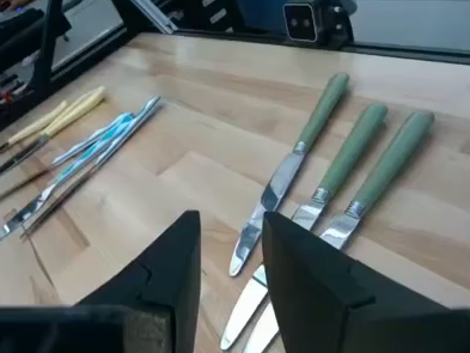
- What advance is still needed to bring the fingertips level with the green handle at column 339, row 83?
- Approx. 25.7 centimetres
- need to line up on the green handle at column 339, row 83, how much each way
- 11.7 centimetres to the right; 0.1 centimetres up
- Is the green-handled knife at column 280, row 183 located at the right of the gripper, in this picture? Answer yes or no.
- Yes
